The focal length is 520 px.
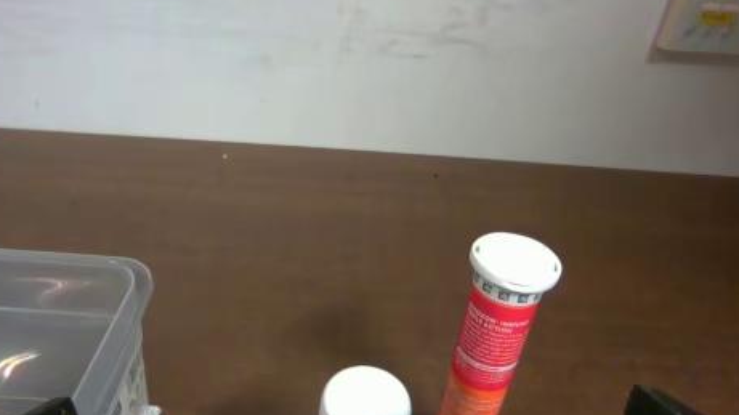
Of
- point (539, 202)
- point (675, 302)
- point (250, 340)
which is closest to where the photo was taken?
point (250, 340)

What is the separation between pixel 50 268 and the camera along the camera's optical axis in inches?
8.96

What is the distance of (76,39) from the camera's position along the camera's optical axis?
21.87 inches

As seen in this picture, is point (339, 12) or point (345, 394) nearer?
point (345, 394)

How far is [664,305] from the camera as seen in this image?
420mm

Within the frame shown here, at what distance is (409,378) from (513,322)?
0.137m

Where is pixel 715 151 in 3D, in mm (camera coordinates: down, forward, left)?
(-67, 659, -416)

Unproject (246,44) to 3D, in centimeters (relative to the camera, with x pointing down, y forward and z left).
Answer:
(-17.9, 57.2, 13.6)

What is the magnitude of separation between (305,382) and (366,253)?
0.488 ft

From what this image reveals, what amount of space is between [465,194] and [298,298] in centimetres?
24.5

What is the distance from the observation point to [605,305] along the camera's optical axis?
0.411 m

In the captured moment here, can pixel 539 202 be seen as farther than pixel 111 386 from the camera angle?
Yes

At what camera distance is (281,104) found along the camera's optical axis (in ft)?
1.987

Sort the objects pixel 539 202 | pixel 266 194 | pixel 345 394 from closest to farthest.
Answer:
1. pixel 345 394
2. pixel 266 194
3. pixel 539 202

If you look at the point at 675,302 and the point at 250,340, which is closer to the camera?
the point at 250,340

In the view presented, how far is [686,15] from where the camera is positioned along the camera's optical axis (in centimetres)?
57.2

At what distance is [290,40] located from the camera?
0.574m

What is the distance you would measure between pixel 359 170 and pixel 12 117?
41.8 centimetres

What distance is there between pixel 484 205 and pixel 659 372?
22.8cm

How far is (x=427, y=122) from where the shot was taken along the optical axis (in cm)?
62.6

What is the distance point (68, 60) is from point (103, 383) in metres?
0.514

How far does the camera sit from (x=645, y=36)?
590 millimetres

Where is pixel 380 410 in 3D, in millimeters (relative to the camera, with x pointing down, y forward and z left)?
(64, 161, -3)
